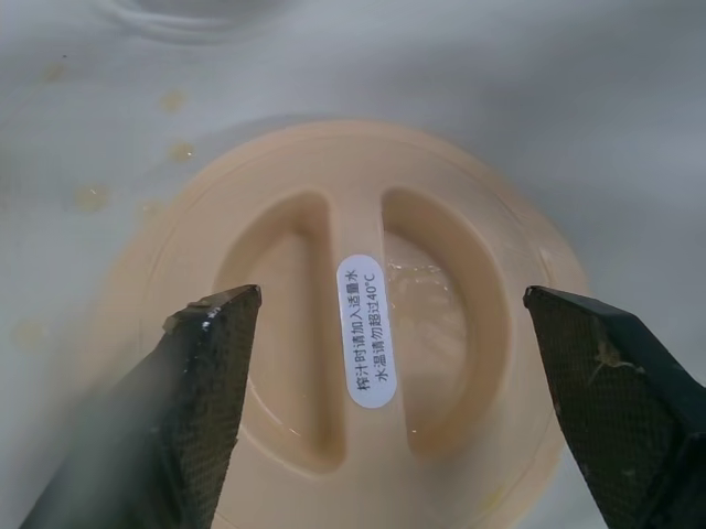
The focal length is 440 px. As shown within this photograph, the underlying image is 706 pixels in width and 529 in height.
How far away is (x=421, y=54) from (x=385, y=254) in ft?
0.317

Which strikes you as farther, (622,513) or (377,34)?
(377,34)

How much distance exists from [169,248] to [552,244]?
120mm

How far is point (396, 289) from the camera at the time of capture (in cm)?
13.1

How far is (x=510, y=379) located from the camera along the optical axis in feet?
0.383

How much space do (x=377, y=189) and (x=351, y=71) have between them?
0.226 ft

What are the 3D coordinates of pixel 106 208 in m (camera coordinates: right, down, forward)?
(-0.081, -0.019, 0.143)

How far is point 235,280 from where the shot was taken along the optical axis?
124 millimetres

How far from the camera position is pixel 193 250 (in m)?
0.122

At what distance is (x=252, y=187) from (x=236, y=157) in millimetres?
19

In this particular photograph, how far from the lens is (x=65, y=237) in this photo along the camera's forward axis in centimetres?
13.9

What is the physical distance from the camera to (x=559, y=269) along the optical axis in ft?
0.461

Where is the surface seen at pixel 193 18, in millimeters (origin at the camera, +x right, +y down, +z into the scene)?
(-63, -99, 171)

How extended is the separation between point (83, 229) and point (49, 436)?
0.205ft

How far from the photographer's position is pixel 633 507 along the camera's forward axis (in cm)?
6.4

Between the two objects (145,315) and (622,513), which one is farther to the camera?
(145,315)

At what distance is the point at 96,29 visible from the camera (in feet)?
0.545

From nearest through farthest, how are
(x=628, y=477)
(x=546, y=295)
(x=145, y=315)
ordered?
(x=628, y=477), (x=546, y=295), (x=145, y=315)

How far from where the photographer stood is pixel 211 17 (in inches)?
6.79

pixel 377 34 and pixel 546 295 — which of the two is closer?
pixel 546 295

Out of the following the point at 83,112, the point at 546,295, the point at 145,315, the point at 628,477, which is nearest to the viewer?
the point at 628,477

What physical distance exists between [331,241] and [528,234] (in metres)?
0.065

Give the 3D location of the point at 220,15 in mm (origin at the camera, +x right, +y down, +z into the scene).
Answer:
(-53, -101, 173)
